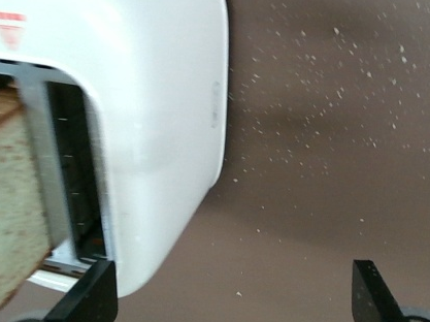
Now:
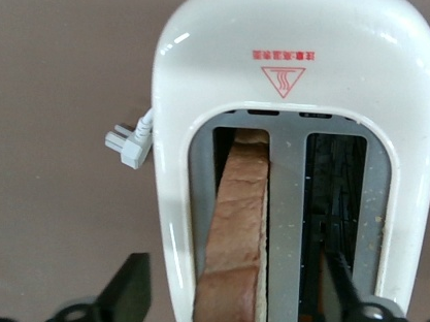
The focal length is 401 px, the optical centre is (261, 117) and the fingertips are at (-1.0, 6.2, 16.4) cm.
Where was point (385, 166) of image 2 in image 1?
[95, 111]
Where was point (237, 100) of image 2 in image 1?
out of view
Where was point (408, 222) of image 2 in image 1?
[123, 158]
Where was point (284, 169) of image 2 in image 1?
[34, 109]
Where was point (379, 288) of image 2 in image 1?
[112, 212]
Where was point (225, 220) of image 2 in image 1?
out of view
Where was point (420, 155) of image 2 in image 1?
[117, 103]
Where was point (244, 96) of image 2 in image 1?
out of view
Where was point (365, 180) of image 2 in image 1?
[88, 122]
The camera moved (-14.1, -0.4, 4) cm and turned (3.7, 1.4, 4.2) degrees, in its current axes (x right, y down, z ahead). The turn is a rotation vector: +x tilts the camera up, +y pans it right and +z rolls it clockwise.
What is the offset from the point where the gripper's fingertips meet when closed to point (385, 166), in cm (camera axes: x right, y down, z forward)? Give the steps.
Same point in image 1: (95, 111)
Lens distortion: small
Corrected for the turn = (95, 111) rotated by (-3.7, -1.4, -4.2) degrees = (84, 150)
Disparity in x = 84 - 385 = -301 px
Pixels from centre = 84 - 261 = -177 px
Depth = (focal length * move right - pixels from centre * move ahead) / disparity = (401 * (-14.1) - (-177) * 4) / (-301) = (-5654.1 - (-708)) / (-301) = -4946.1 / (-301) = 16.4 cm
Right of the camera = (x - centre x) * depth / focal length = (385 - 261) * 16.4 / 401 = 5.1 cm
Down from the camera = (y - centre y) * depth / focal length = (166 - 117) * 16.4 / 401 = 2.0 cm
From the fingertips = (right, down, depth) - fingertips = (5.1, 2.0, 16.4) - (-1.0, 6.2, 16.4) = (6.1, -4.2, 0.0) cm
Between the fingers? no
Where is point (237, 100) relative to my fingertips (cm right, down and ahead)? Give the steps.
Same point in image 1: out of view, so can't triangulate
Estimated depth: about 16.2 cm
Right of the camera = (x - centre x) * depth / focal length = (237 - 261) * 16.2 / 401 = -1.0 cm
Down from the camera = (y - centre y) * depth / focal length = (100 - 117) * 16.2 / 401 = -0.7 cm
From the fingertips = (right, down, depth) - fingertips = (-1.0, -0.7, 16.2) - (-1.0, 6.2, 16.4) = (0.0, -6.9, -0.2) cm
Between the fingers? no
